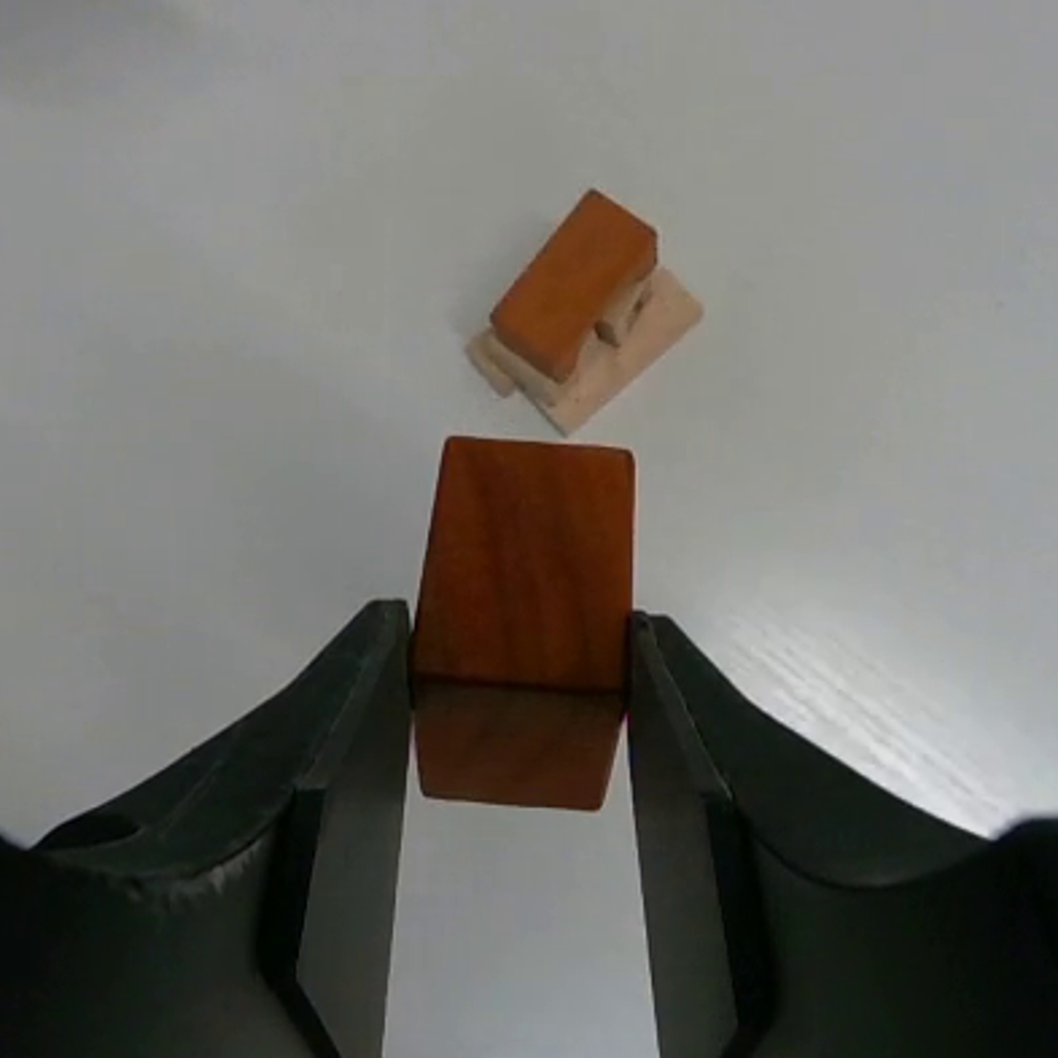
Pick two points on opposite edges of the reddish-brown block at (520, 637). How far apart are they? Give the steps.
Real size ≈ 5.5 cm
Edge pixels: (507, 803), (536, 444)
Size in the image = √((536 - 507)² + (803 - 444)²) = 360 px
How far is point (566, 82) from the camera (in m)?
0.460
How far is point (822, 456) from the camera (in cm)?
42.0
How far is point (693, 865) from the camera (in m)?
0.087
